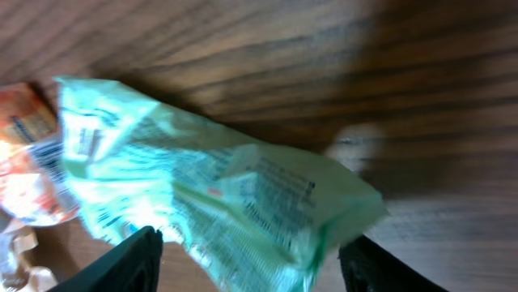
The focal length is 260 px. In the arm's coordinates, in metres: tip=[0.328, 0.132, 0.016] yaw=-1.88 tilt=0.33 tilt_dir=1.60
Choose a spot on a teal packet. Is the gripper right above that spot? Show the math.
Teal packet: at (133, 152)
Going straight down, the gripper lands at: (272, 201)
Gap right in the picture ≈ -0.051 m
Gap up in the picture ≈ 0.026 m
Picture right, in the arm's axes = (cos(yaw), sin(yaw)) = (cos(-1.88), sin(-1.88)) = (-0.304, -0.953)
Picture up, in the arm's axes = (-sin(yaw), cos(yaw)) = (0.953, -0.304)
Move = gap right × picture right + gap up × picture up = -0.051 × (-0.304, -0.953) + 0.026 × (0.953, -0.304) = (0.040, 0.041) m
Goal = tip + move = (0.328, 0.132) + (0.040, 0.041) = (0.368, 0.173) m
Distance to move = √(0.040² + 0.041²) = 0.057 m
Lined up (within 0.02 m)? 0.057 ≥ 0.02, so no
